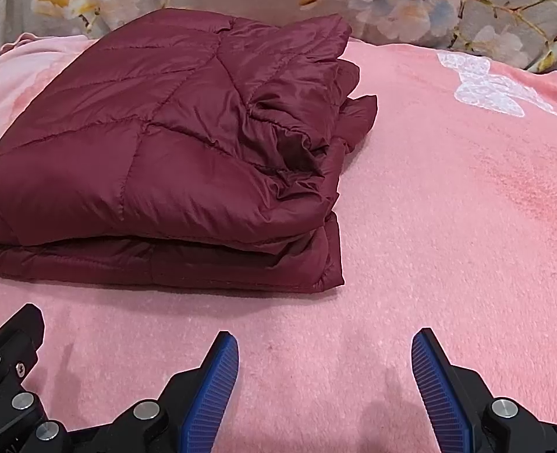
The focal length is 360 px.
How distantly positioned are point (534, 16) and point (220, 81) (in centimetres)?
71.4

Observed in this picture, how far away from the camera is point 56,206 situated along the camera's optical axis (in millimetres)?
160

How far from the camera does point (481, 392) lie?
7.3 cm

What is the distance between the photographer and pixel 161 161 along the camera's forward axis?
0.16m

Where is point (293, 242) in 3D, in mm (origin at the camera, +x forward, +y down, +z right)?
(163, 7, 7)

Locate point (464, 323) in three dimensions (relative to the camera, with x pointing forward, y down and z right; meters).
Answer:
(0.155, 0.047, 0.090)

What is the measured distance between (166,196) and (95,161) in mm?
48

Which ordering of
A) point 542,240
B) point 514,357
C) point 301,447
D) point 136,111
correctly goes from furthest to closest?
point 542,240
point 136,111
point 514,357
point 301,447

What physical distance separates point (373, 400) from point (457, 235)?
0.13 meters

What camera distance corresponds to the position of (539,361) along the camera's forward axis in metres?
0.13

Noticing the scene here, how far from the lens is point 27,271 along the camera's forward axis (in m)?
0.19

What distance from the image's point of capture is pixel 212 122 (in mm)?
182

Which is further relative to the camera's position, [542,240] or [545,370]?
[542,240]

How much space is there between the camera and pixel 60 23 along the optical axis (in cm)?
62.5

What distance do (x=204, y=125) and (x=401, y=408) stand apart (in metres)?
0.16

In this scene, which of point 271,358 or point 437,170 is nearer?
point 271,358

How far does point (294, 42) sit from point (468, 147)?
0.20 m

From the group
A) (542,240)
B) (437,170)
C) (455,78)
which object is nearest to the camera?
(542,240)

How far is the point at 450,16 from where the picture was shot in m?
0.57

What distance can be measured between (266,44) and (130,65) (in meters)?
0.10

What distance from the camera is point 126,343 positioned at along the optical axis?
0.515ft

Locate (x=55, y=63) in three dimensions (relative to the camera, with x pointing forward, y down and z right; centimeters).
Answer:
(53.0, -30.6, -42.6)
